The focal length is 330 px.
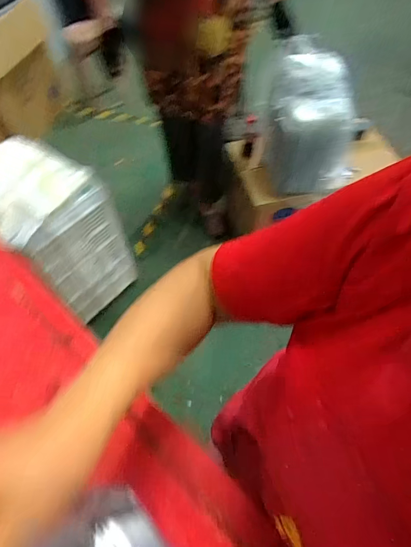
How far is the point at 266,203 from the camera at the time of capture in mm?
1349

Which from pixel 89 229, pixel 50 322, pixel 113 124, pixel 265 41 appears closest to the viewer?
pixel 50 322

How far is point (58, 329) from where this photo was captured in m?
0.511

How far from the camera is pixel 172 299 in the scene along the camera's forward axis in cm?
34.7

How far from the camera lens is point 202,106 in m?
1.296

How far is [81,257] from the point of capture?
1.396m

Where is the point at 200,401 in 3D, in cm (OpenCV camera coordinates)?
(-2.1, 55.5, 143.4)

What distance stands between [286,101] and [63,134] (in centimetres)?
183.7

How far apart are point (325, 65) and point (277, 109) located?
19.8 cm

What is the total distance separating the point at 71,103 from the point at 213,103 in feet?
4.398

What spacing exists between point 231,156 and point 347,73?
57.5 centimetres

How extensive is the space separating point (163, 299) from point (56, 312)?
282 mm

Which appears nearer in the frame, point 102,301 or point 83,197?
point 83,197

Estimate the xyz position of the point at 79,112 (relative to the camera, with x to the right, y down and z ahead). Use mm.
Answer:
(-857, -1101, 2253)

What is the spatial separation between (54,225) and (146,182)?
143.2 centimetres

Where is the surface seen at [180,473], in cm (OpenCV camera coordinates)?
(-3.0, 24.3, 40.2)

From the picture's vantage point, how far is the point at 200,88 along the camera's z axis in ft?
3.955

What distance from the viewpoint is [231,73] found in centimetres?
120.2

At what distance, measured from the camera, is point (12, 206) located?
3.575 feet

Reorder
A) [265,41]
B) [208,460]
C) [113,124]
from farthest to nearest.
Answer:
[113,124], [265,41], [208,460]

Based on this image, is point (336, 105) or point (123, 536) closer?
point (123, 536)

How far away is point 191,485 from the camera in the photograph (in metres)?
0.397

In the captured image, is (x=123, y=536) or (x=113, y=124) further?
(x=113, y=124)
